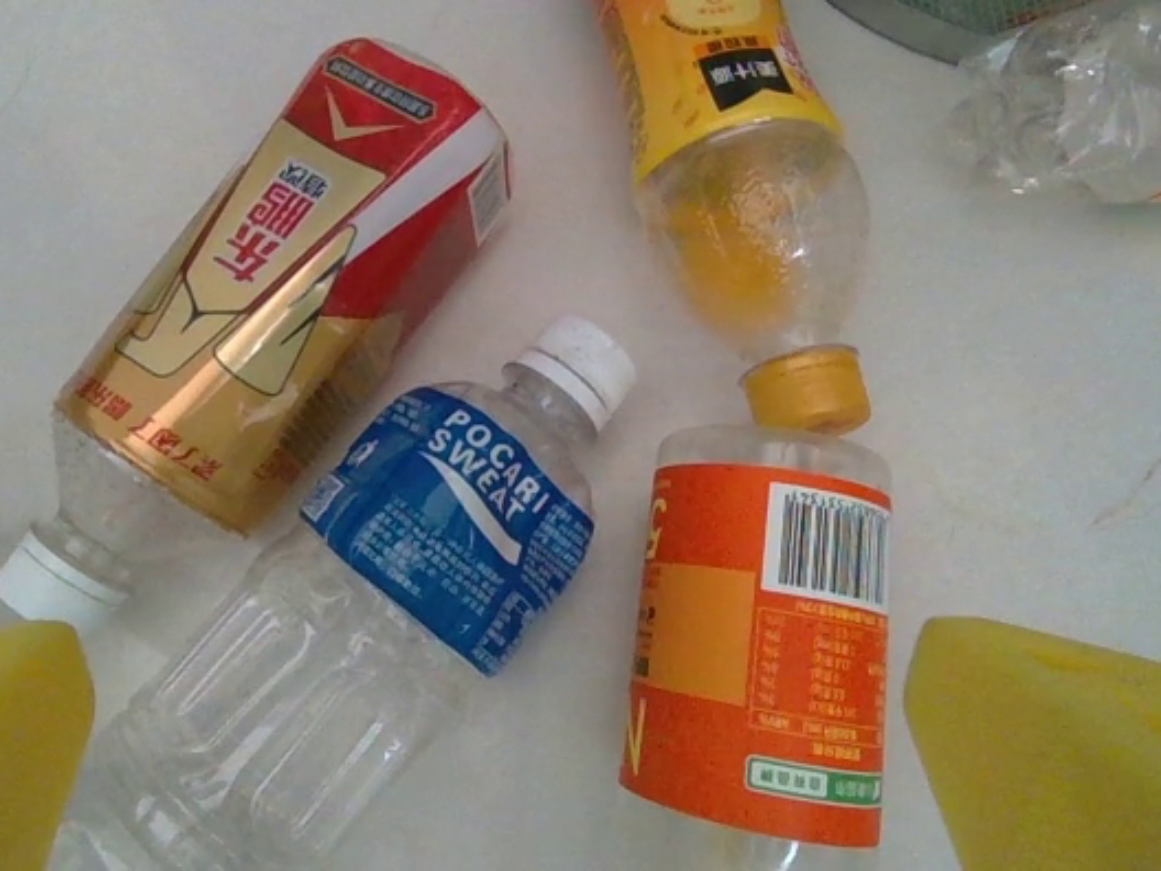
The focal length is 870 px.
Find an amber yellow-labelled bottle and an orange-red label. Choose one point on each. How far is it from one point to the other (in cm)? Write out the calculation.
Amber yellow-labelled bottle: pixel (748, 188), depth ≈ 23.3 cm
Orange-red label: pixel (757, 700), depth ≈ 18.2 cm
Gap across the image ≈ 11.8 cm
Depth gap = 23.3 - 18.2 = 5.1 cm
Total distance = √(gap across the image² + depth gap²) = √(11.8² + 5.1²) = 12.9 cm
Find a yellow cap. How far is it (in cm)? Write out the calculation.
Location: (812, 388)
Edges: (751, 410), (864, 381)
Apparent span = √((864 - 751)² + (410 - 381)²) = 117 px
True span ≈ 3.0 cm
Distance from the camera = focal length · true span / apparent span = 870 · 3.0 / 117 = 22.3 cm
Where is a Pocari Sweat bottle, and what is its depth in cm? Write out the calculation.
Location: (449, 528)
Edges: (271, 549), (459, 714)
Apparent span = √((459 - 271)² + (714 - 549)²) = 250 px
True span ≈ 6.0 cm
Distance from the camera = focal length · true span / apparent span = 870 · 6.0 / 250 = 20.9 cm
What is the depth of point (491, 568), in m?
0.20
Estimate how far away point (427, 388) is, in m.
0.22
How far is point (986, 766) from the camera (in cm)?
8.0
